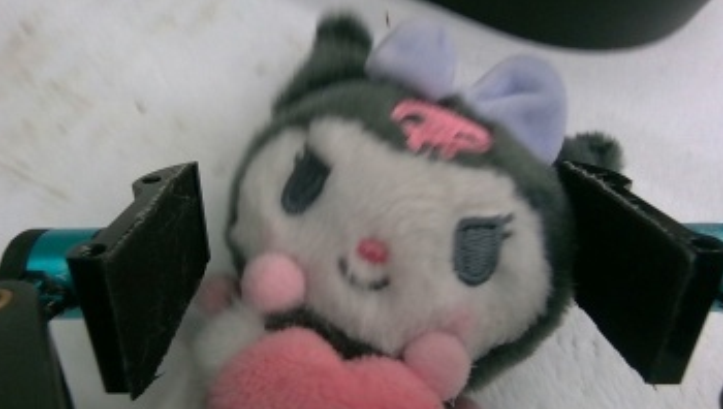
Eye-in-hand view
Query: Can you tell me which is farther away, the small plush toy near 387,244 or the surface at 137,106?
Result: The surface at 137,106
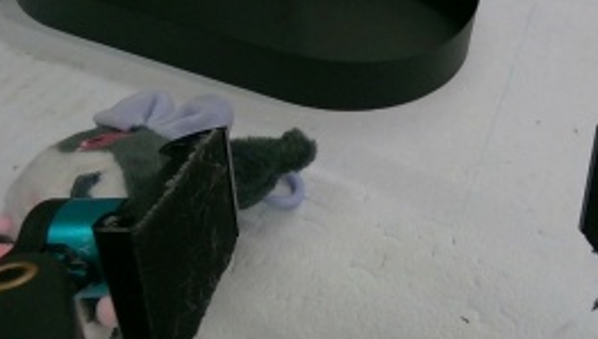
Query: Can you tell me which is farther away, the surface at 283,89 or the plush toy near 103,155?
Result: The surface at 283,89
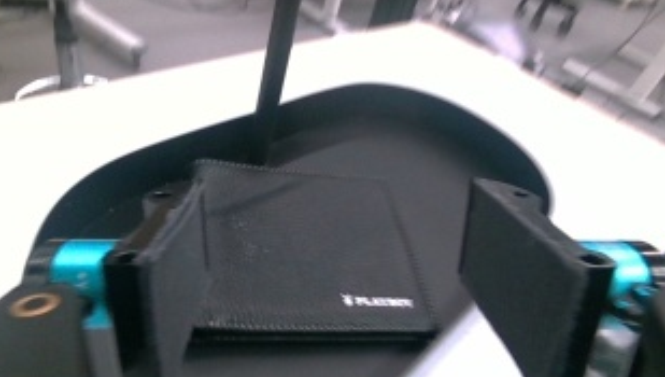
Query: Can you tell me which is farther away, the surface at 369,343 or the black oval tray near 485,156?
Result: The black oval tray near 485,156
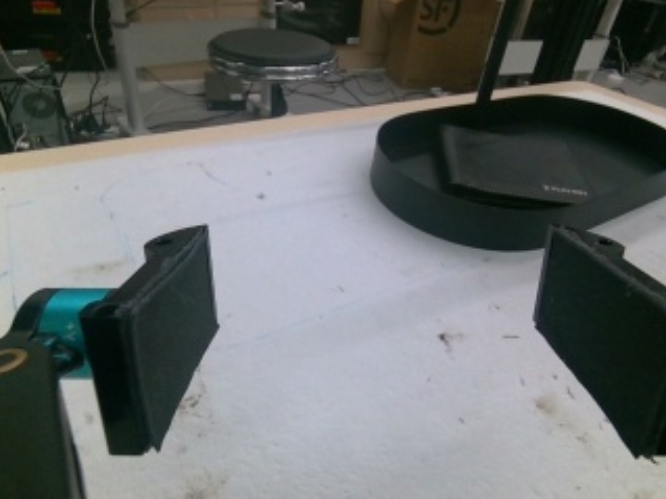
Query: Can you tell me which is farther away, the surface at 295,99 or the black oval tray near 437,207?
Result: The surface at 295,99
